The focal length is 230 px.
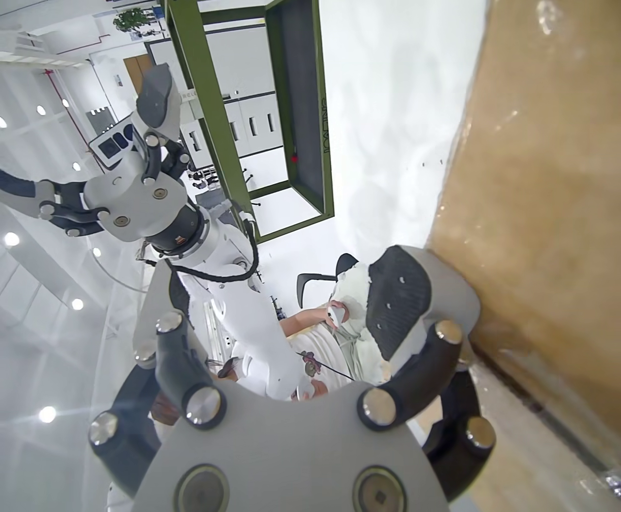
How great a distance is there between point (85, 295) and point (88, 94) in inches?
166.91

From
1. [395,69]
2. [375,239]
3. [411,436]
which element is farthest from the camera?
[375,239]

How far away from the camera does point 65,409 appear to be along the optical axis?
115.33 inches

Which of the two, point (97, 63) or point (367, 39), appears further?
point (97, 63)

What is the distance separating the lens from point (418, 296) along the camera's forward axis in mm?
78

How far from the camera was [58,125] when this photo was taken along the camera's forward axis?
15.340 feet

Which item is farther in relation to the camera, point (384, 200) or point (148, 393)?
point (384, 200)

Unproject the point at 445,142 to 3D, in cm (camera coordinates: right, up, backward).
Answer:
(14.4, 10.3, -21.8)

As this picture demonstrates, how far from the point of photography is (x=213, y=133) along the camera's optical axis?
0.539m

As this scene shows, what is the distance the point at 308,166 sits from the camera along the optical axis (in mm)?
901

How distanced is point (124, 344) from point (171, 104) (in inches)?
220.16

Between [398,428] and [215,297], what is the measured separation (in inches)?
12.38

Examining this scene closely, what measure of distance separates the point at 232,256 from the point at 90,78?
22.667 ft

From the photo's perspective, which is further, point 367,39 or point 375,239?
point 375,239

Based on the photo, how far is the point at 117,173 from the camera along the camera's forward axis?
18.1 centimetres

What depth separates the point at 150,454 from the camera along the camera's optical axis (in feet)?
0.187

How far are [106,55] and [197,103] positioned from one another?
6.150 m

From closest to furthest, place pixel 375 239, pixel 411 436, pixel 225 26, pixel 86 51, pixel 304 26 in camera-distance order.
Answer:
pixel 411 436 < pixel 375 239 < pixel 304 26 < pixel 225 26 < pixel 86 51

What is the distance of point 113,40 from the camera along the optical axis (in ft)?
13.341

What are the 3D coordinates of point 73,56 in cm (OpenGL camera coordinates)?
(-442.3, 374.9, -406.3)

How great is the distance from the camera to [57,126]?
4.652 m

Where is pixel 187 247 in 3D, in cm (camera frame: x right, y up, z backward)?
(-11.7, 0.0, -24.0)

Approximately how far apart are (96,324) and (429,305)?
561.5 cm
